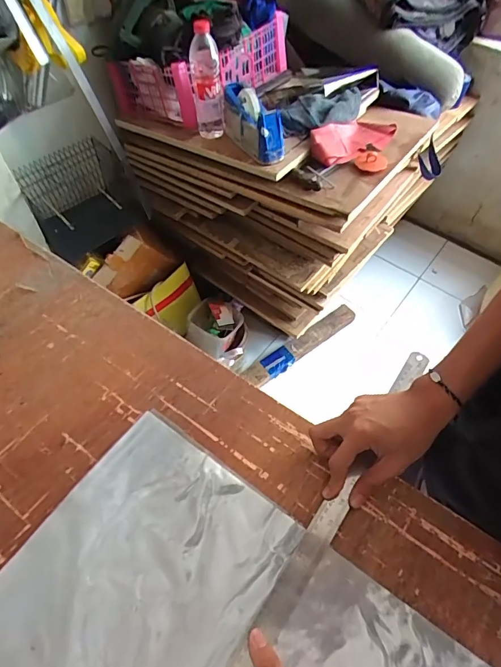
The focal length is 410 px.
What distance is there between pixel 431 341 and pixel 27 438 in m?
1.563

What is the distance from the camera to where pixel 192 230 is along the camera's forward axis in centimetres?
122.7

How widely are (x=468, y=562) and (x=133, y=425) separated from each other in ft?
1.230

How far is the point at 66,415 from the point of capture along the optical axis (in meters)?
0.479

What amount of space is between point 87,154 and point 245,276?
21.68 inches

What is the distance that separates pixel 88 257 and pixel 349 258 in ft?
2.304

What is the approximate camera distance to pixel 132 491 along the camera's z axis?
42.8 cm

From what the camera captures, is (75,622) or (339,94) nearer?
(75,622)

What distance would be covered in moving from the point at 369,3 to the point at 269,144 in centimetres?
53.2

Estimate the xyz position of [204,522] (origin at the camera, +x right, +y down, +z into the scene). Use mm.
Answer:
(-46, 192, 418)

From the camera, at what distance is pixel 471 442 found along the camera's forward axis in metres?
0.423

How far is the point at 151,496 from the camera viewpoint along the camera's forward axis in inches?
16.85

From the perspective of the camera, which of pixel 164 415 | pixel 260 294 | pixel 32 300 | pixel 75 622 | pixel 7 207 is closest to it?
pixel 75 622

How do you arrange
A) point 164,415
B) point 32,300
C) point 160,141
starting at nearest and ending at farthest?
point 164,415 → point 32,300 → point 160,141

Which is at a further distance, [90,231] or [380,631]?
[90,231]

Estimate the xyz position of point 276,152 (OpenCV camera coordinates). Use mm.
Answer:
(56, -388, 883)

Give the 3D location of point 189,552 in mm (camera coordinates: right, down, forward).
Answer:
(-60, 214, 402)

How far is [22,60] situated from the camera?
0.792m

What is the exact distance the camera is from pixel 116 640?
361 millimetres

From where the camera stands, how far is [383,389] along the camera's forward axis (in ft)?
5.388

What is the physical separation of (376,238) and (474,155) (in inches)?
22.11

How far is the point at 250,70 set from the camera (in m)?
1.025

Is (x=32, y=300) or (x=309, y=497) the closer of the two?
(x=309, y=497)
